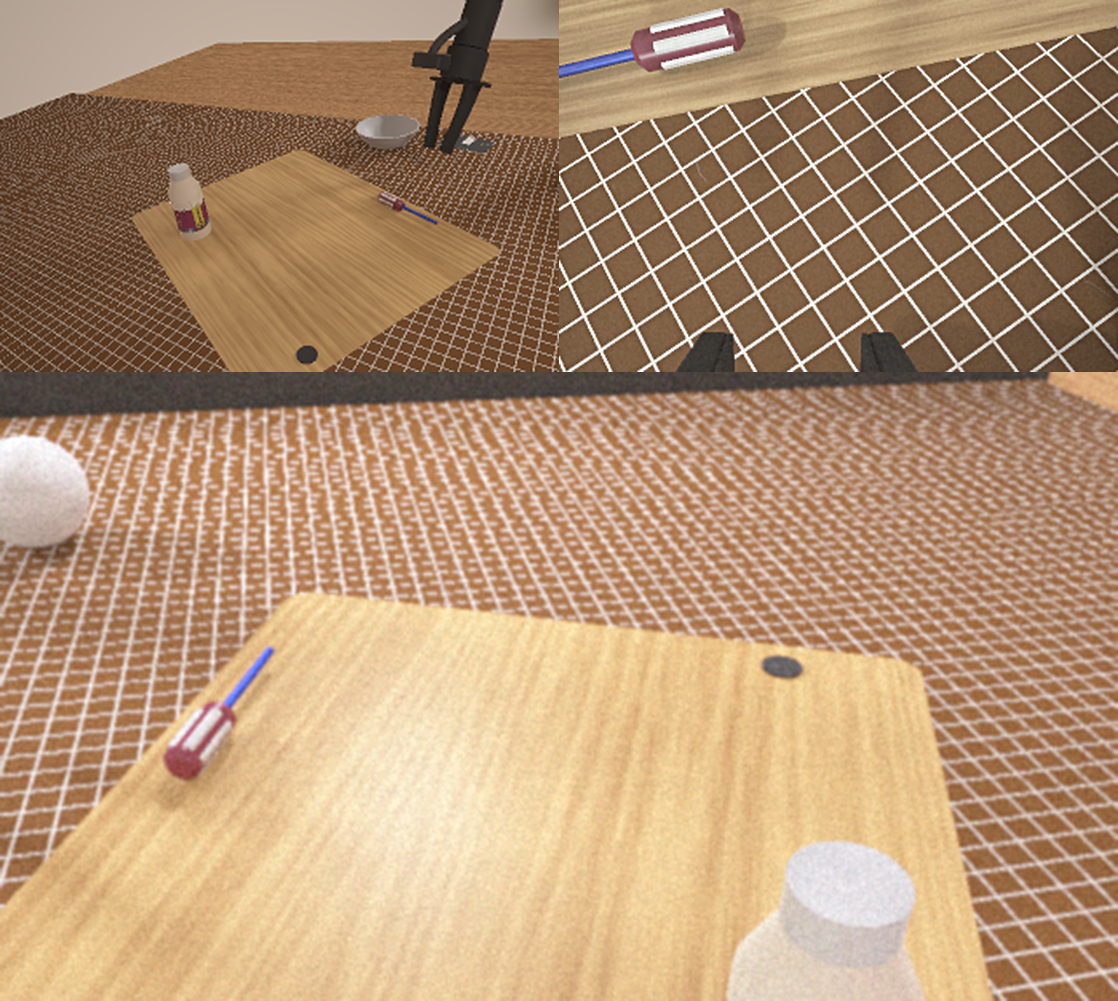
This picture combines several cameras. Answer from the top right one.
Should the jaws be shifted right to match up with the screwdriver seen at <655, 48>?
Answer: no
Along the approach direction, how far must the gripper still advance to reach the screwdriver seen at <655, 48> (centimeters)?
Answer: 7.7
